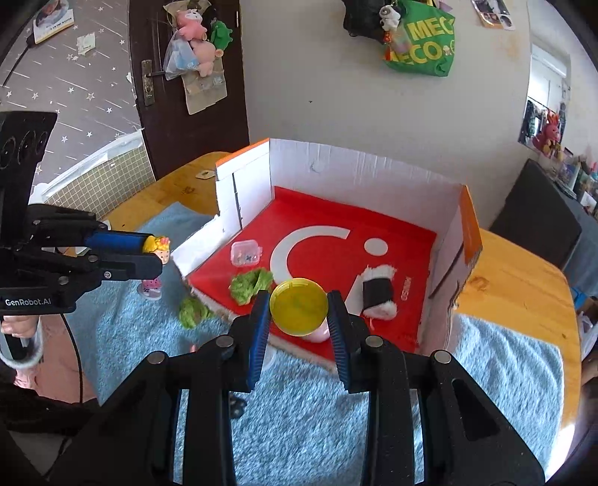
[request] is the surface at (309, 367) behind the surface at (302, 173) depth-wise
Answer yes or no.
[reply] no
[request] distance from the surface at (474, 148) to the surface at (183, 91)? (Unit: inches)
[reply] Roughly 59.3 inches.
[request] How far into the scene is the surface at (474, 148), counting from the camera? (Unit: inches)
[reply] 31.7 inches or so.
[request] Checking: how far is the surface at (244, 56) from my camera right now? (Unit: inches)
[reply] 43.6 inches or so.
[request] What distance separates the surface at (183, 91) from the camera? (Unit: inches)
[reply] It's 36.4 inches away.
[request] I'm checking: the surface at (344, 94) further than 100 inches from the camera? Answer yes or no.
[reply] no
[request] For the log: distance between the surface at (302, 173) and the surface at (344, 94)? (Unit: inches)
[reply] Around 38.6 inches, point to point.
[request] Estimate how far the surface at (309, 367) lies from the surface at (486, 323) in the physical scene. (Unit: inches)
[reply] My estimate is 8.2 inches.
